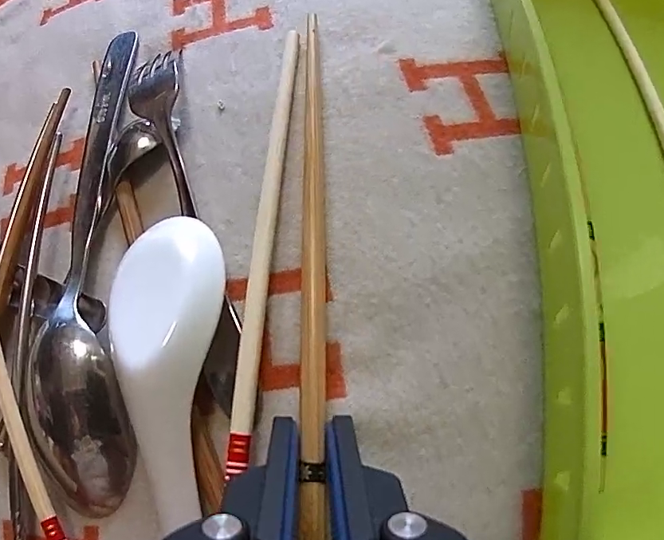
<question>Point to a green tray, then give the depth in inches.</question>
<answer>(564, 18), 6.5 inches</answer>
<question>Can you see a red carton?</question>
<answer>no</answer>
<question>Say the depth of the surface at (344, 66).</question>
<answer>approx. 6.7 inches</answer>
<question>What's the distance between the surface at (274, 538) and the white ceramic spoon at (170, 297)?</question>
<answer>approx. 2.9 inches</answer>
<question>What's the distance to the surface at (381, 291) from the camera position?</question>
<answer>approx. 5.5 inches</answer>
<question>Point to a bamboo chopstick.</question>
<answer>(311, 234)</answer>
